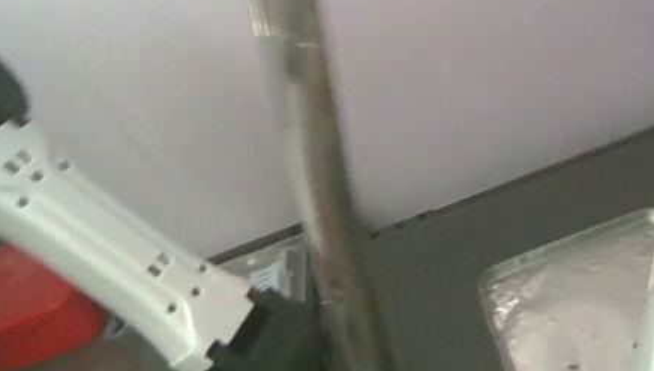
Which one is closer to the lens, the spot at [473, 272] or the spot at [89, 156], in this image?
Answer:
The spot at [473, 272].
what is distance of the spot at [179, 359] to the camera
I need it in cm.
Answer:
Approximately 44.7 cm.
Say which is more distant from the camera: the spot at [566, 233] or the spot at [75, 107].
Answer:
I think the spot at [75, 107].
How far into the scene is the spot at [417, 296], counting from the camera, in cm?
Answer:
That's 62.1 cm.
